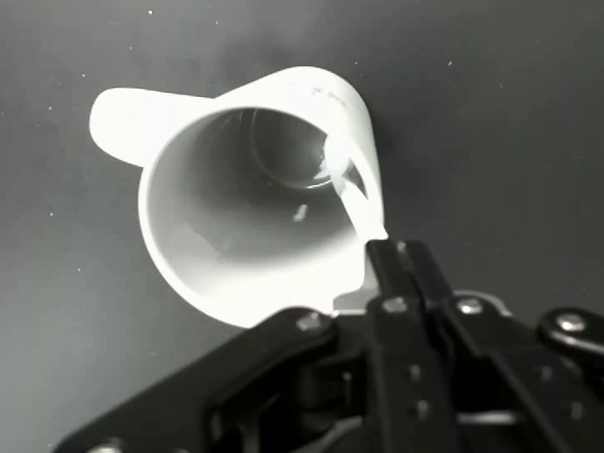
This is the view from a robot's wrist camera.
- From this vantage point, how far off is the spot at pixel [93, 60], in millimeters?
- 329 mm
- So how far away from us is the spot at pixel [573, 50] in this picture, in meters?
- 0.297 m
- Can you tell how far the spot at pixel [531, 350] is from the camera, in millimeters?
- 106 mm
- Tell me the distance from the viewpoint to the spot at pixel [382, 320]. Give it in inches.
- 4.9 in
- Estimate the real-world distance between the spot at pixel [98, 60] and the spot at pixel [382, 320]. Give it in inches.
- 10.4 in
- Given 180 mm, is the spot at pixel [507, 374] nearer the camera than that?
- yes
